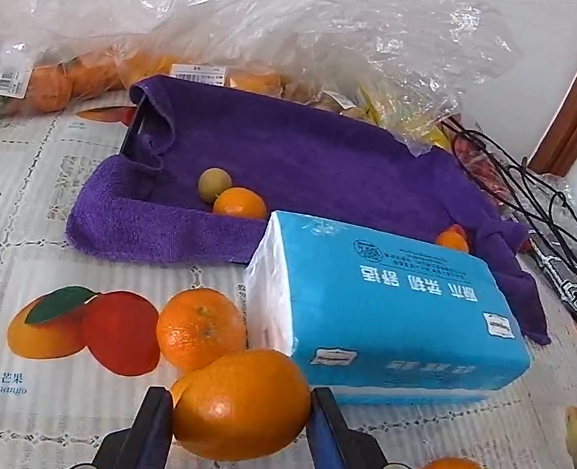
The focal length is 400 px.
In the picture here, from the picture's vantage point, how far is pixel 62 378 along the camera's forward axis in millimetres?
158

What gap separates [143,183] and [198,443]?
0.202m

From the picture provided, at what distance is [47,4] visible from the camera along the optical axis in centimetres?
23.4

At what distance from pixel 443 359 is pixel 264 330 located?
8.8 cm

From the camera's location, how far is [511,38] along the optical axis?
29.4 centimetres

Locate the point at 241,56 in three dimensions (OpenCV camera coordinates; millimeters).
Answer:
(-41, -176, 368)

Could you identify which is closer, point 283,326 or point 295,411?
point 295,411

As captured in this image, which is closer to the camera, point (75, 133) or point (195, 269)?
point (195, 269)

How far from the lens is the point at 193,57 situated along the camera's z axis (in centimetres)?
36.8

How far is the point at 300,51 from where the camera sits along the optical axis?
379 millimetres

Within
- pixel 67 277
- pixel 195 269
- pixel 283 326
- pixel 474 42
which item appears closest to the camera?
pixel 283 326

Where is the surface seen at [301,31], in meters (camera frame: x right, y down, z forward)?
(0.018, -0.198, 0.357)

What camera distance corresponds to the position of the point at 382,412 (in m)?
0.204

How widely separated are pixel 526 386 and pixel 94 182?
340mm

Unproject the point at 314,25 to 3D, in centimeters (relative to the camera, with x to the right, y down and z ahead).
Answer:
(2.9, -20.2, 35.2)

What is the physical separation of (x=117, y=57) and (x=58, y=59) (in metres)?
0.077

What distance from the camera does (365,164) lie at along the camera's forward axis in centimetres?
41.9

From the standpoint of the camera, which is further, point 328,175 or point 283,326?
point 328,175

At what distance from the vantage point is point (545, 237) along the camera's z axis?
1.424ft

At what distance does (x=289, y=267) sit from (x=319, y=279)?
14 millimetres

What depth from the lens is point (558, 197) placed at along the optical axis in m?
0.524

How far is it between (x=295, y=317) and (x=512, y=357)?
13.3 cm

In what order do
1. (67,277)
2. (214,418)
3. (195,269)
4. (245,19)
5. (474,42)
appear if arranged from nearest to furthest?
(214,418) → (67,277) → (195,269) → (474,42) → (245,19)
